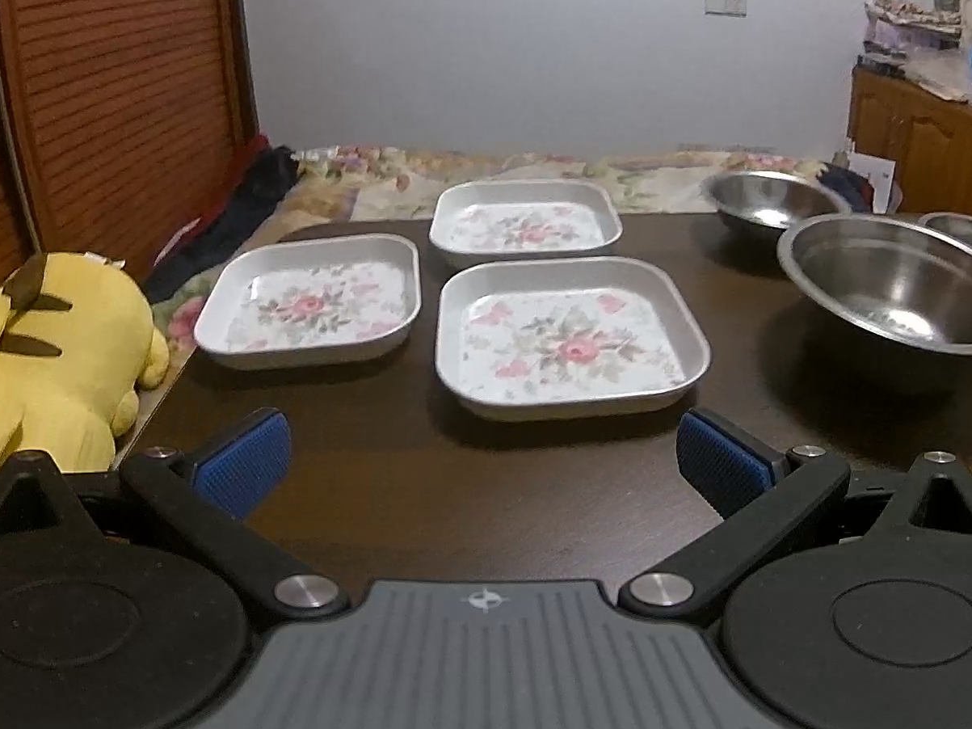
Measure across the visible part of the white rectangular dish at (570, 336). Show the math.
Physical size: about 14.8 cm
Opposite edges: (436, 346), (701, 330)
Size in the image = sqrt((701 - 436)^2 + (346 - 330)^2) = 265 px
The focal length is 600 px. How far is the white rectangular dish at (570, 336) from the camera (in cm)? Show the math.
Depth = focal length * physical size / size in the image = 600 * 14.8 / 265 = 33.5 cm
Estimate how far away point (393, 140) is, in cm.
224.8
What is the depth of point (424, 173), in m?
1.454
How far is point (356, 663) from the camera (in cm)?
4.8
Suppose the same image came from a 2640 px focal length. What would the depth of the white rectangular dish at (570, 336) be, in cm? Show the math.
Depth = focal length * physical size / size in the image = 2640 * 14.8 / 265 = 147.4 cm
